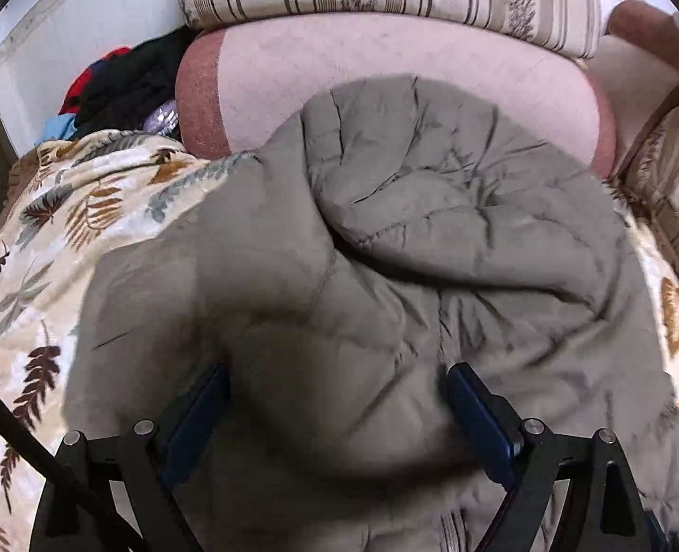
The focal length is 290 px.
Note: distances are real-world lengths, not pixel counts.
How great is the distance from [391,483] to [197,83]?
482 millimetres

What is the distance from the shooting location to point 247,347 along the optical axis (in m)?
0.10

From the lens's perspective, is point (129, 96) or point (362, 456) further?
point (129, 96)

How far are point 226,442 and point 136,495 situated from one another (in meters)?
0.05

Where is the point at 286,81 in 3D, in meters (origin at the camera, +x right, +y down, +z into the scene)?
(-0.070, -0.257, 0.317)

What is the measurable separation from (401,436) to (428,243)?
0.07 metres

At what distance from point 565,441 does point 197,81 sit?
1.647 ft

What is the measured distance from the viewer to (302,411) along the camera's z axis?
89mm

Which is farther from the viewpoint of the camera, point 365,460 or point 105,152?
point 105,152

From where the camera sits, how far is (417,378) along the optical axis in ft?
0.32

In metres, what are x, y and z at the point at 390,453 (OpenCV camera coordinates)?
(0.017, 0.059, 0.083)

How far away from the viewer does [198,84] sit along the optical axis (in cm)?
31.9

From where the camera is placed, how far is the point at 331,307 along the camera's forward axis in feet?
0.36

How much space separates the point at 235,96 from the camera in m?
0.33

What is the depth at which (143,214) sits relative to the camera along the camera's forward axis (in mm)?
273

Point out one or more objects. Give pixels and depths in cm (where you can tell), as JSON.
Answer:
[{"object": "pink bolster", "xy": [388, 68], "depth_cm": 30.8}, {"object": "grey-brown quilted puffer jacket", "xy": [412, 252], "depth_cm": 10.4}, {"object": "leaf-patterned blanket", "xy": [58, 233]}]

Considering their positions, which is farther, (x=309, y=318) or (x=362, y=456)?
(x=309, y=318)

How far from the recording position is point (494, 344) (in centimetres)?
10.1
